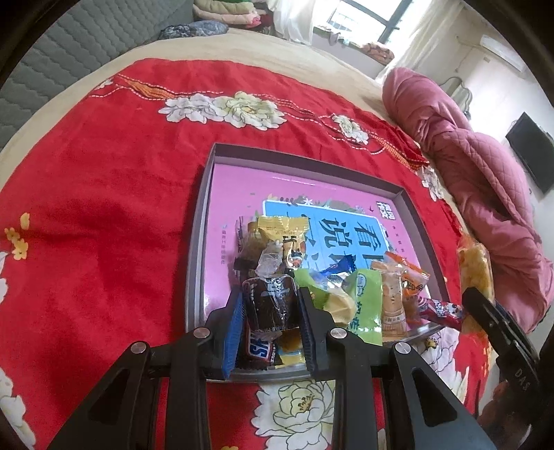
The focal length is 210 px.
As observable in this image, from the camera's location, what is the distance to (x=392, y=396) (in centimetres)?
4.9

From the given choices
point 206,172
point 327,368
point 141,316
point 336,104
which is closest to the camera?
point 327,368

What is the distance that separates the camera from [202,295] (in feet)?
0.51

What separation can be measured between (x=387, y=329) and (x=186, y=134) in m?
0.31

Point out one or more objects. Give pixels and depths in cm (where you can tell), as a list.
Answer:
- dark brown clear-wrapped sweet (269,300)
- shallow grey cardboard tray (197,249): 16.2 cm

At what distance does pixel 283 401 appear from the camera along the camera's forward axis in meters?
0.13

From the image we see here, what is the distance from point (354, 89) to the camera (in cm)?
68.6

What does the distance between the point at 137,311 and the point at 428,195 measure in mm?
553

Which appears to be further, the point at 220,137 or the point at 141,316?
the point at 220,137

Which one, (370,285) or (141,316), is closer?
(141,316)

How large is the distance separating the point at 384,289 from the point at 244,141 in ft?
0.81

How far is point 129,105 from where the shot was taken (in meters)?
0.23

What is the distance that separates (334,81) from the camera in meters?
0.64

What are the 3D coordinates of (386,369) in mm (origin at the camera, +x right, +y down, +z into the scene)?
(42, 49, 60)

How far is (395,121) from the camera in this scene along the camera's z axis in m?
0.63

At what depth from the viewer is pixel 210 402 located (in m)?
0.11

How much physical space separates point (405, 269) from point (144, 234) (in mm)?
265

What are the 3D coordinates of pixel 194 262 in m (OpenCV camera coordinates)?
(-0.056, 0.018, 0.144)
